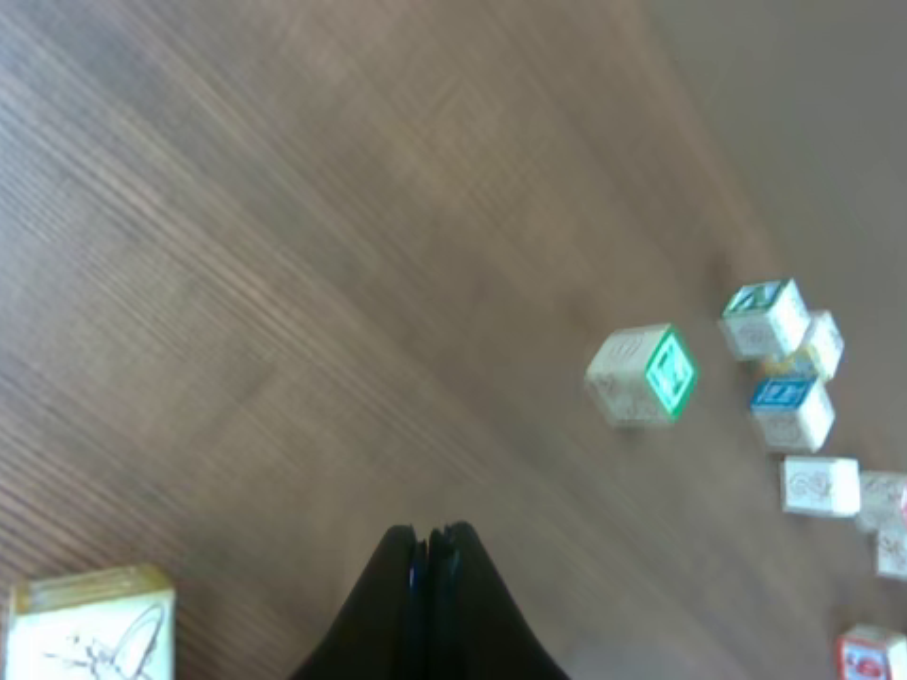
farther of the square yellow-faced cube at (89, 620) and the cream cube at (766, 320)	cream cube
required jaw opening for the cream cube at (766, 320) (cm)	4.6
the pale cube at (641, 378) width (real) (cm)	4.7
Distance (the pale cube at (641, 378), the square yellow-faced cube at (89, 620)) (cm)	20.5
